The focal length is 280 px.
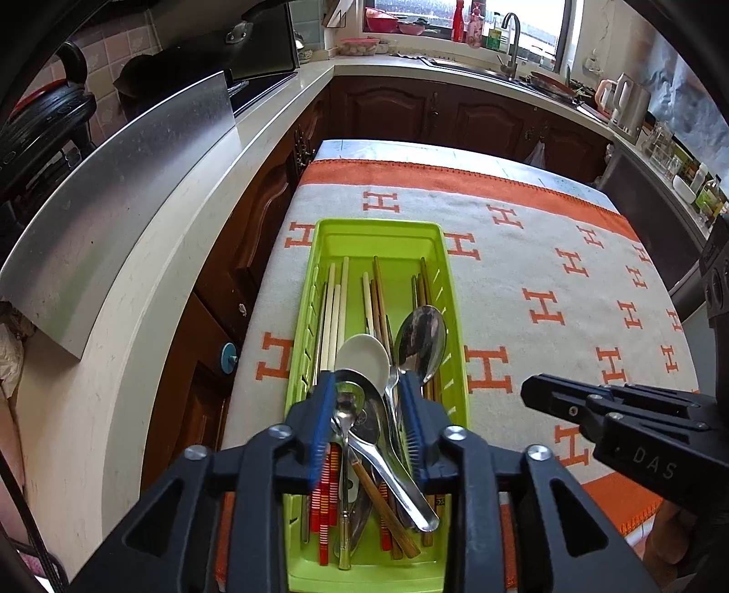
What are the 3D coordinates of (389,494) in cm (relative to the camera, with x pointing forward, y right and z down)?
(16.6, 1.9, 13.0)

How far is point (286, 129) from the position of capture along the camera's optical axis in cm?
35.6

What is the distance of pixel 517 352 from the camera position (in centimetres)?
23.5

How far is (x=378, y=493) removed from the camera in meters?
0.16

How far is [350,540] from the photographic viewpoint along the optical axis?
14.9cm

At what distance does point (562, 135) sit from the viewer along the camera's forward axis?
0.69m

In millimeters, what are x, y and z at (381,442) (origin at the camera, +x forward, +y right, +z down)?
(177, 13, 91)

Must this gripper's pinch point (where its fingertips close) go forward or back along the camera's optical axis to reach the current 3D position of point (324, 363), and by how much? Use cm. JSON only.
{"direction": "forward", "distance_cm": 9.2}

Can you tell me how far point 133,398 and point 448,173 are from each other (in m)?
0.48

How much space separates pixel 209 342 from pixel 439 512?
263 millimetres

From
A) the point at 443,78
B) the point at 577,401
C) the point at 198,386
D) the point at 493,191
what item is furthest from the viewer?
the point at 443,78

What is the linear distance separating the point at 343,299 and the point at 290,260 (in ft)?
0.27

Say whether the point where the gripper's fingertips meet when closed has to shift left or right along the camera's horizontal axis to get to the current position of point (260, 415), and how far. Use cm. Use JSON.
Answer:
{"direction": "left", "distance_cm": 8.1}

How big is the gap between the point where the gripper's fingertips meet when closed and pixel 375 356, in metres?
0.07

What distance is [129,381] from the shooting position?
0.12 meters

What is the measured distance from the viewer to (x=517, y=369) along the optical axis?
8.91 inches

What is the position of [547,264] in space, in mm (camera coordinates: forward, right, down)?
(298, 235, -57)

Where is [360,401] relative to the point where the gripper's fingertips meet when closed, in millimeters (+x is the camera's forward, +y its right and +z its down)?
(57, -1, 29)

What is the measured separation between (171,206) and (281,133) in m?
0.22

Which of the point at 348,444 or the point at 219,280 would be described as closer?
the point at 348,444

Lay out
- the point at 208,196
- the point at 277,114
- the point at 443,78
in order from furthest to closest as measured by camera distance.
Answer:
the point at 443,78 > the point at 277,114 > the point at 208,196

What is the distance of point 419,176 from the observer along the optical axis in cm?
38.7

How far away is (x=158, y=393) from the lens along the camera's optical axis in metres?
0.17

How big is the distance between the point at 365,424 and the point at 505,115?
3.373 feet

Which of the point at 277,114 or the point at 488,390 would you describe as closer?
the point at 488,390

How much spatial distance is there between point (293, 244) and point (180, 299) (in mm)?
153

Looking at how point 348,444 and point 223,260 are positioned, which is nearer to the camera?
point 348,444
